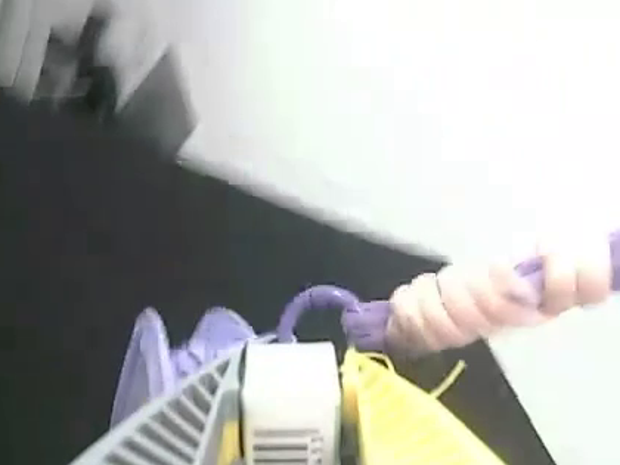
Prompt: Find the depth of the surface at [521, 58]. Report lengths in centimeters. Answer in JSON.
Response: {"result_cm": 87.2}

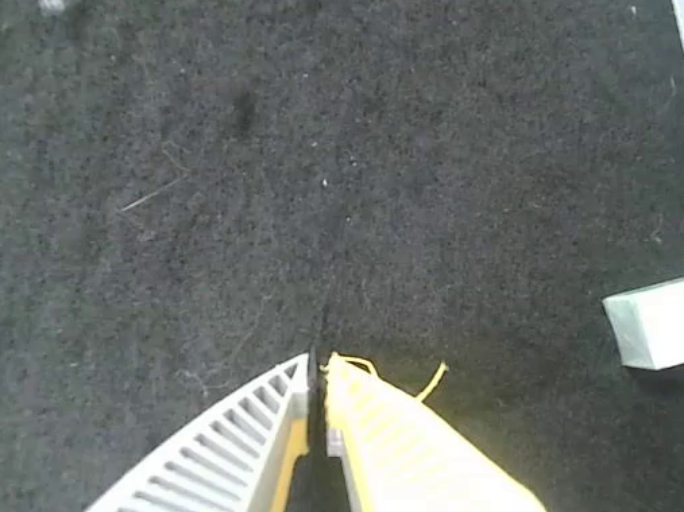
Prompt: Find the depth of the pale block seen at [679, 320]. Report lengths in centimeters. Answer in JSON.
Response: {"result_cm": 14.4}

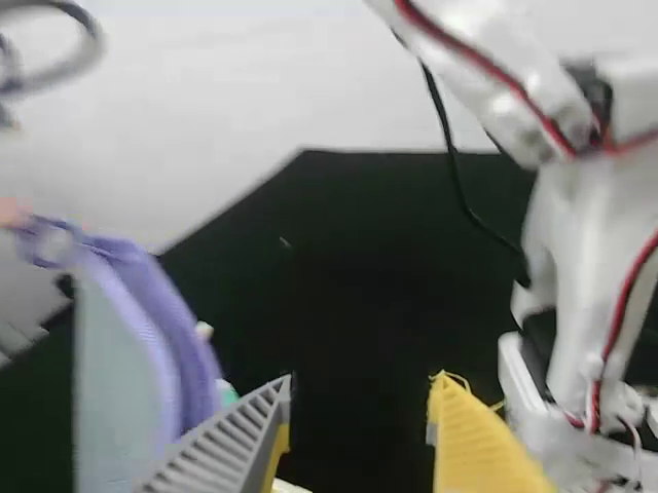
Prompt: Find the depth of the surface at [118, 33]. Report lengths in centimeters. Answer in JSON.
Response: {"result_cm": 115.1}

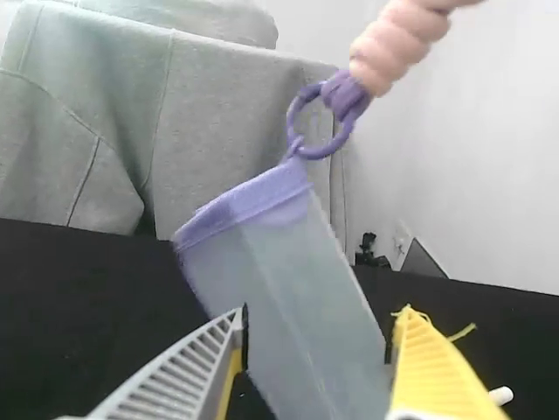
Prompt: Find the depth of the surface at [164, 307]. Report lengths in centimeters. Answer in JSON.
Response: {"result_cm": 37.9}

